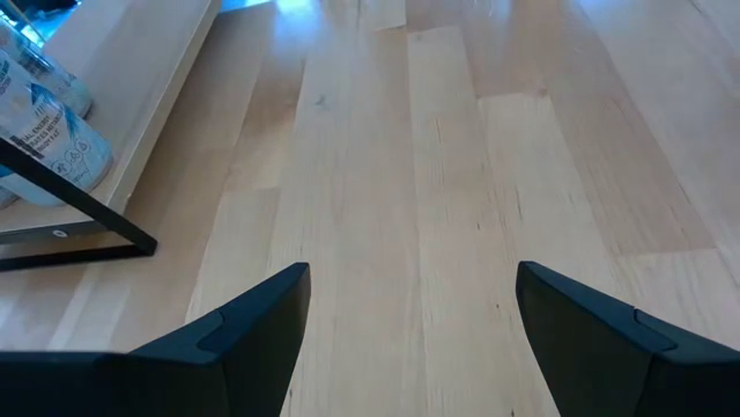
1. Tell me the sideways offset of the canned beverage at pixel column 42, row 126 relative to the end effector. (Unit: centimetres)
18.9 cm to the left
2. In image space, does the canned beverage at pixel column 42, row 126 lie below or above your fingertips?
Above
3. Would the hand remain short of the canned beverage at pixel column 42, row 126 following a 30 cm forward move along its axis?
No
